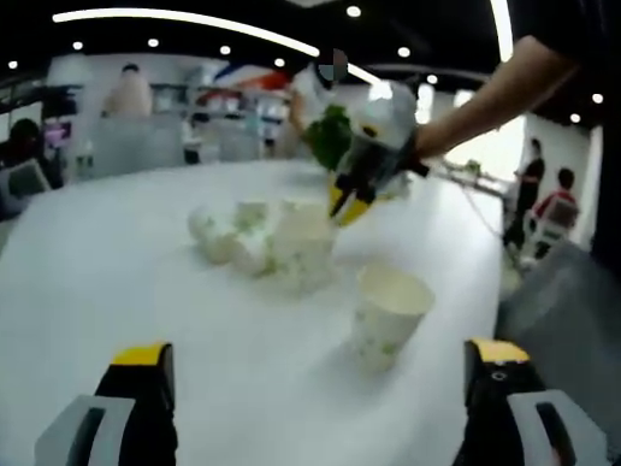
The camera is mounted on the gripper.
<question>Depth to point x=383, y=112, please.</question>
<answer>Roughly 10.9 in.</answer>
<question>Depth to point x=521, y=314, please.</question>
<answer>Roughly 10.9 in.</answer>
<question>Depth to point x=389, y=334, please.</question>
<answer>Roughly 7.6 in.</answer>
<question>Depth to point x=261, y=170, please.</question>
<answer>Roughly 43.6 in.</answer>
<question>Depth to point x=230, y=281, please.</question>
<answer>Roughly 12.9 in.</answer>
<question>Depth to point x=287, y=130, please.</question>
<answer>Roughly 61.3 in.</answer>
